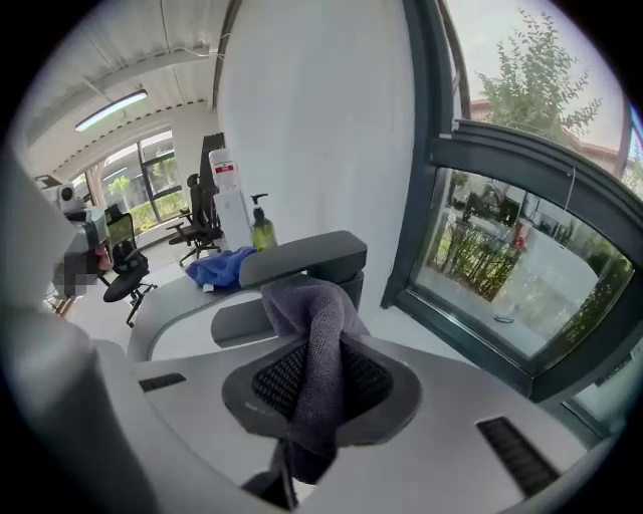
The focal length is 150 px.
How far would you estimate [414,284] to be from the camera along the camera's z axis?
674 mm

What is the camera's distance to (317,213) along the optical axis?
399 mm

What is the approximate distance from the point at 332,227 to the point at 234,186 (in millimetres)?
1677

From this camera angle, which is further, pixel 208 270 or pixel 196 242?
pixel 196 242

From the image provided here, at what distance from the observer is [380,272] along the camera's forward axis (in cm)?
50.0

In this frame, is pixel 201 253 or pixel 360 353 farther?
pixel 201 253

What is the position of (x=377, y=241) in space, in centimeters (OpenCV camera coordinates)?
(14.8, -4.8, 41.1)

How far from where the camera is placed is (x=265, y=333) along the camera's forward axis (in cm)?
12.3

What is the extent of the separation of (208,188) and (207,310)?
2.278m

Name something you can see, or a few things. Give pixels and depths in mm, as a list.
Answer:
- faucet (300,260): 110 mm
- cloth (313,345): 89 mm

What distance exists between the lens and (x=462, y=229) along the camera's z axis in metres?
0.421

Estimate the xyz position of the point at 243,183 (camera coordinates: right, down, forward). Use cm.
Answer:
(-72.8, -67.9, 118.8)

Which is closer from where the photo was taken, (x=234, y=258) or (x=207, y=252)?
(x=234, y=258)

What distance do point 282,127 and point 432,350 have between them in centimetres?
94.8

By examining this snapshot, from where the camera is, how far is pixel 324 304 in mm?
104

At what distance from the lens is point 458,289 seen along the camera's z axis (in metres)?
0.505

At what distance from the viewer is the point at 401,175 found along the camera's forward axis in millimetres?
331

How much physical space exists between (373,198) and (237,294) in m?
0.382
